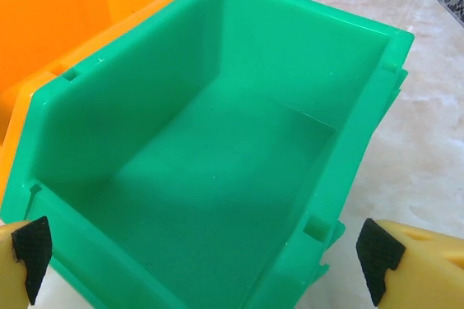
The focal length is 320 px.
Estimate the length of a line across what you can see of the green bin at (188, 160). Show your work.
Physical span ≈ 12.4 cm
Edge pixels: (33, 97), (344, 200)
Span in the image = √((344 − 33)² + (200 − 97)²) = 328 px
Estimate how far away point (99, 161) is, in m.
0.18
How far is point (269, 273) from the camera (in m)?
0.09
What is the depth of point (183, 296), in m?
0.15
